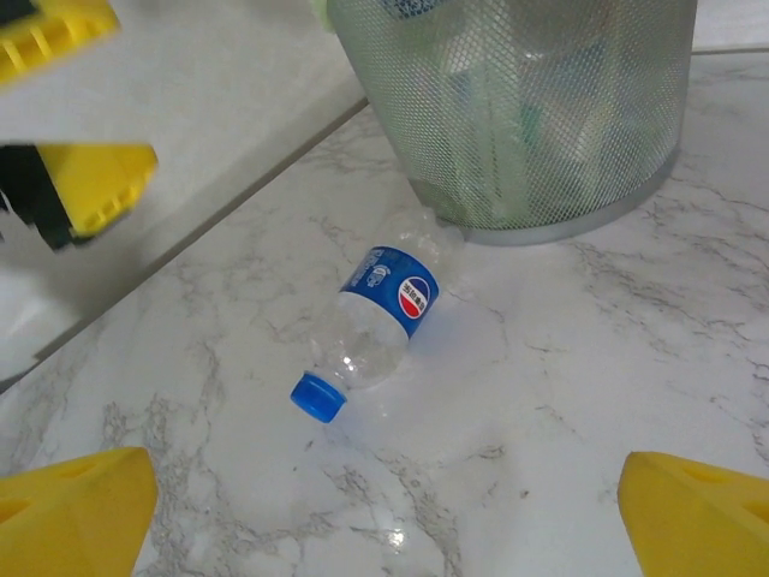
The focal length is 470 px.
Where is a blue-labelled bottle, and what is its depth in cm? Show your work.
Location: (362, 333)
Opposite edges: (340, 291), (408, 338)
Apparent span = √((408 - 340)² + (338 - 291)²) = 83 px
True span ≈ 5.2 cm
Depth = focal length · true span / apparent span = 470 · 5.2 / 83 = 29.4 cm
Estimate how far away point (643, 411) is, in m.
0.234
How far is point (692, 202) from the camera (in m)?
0.317
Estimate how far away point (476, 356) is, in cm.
29.7
